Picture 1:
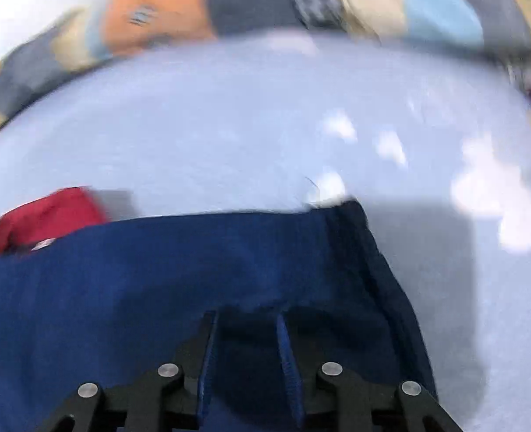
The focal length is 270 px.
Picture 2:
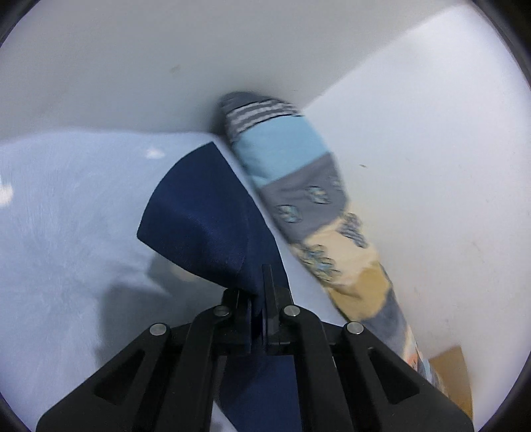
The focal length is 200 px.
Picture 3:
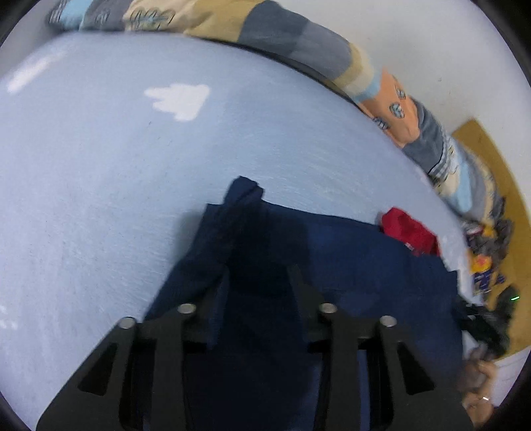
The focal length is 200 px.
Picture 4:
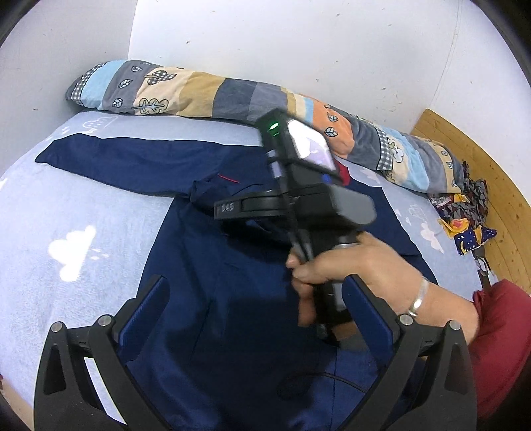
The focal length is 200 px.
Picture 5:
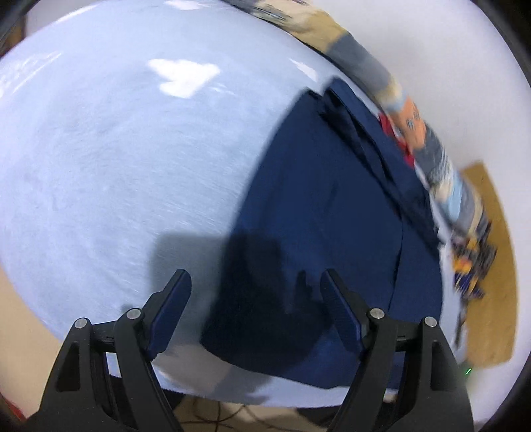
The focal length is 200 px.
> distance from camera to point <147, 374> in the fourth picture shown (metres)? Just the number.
0.129
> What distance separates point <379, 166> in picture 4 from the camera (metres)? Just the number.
0.618
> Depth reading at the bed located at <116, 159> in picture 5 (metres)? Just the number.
0.133
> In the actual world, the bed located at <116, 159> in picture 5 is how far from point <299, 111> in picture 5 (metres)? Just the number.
0.221
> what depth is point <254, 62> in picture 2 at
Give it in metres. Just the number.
0.316
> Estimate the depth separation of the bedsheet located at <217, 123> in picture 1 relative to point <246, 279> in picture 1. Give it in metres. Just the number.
0.088
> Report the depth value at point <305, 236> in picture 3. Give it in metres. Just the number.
0.157
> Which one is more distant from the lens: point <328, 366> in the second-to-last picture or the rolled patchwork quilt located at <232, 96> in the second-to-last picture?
rolled patchwork quilt located at <232, 96> in the second-to-last picture
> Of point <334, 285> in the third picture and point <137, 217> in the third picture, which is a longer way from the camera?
point <334, 285> in the third picture
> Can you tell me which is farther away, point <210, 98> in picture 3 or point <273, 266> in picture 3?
point <210, 98> in picture 3
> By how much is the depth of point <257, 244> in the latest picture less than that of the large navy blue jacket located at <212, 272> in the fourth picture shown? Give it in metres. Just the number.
0.078
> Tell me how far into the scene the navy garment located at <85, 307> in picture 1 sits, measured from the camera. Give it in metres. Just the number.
0.121
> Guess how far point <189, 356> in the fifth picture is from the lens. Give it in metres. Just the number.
0.121
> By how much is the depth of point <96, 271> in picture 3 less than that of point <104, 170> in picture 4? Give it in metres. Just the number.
0.211
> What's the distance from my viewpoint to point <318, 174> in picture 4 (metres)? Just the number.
0.163
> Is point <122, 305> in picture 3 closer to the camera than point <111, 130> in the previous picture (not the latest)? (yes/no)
Yes
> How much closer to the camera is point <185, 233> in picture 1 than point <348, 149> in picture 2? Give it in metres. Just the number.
0.624
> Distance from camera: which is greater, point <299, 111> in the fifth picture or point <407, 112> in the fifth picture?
point <407, 112> in the fifth picture
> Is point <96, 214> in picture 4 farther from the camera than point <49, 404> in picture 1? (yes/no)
Yes
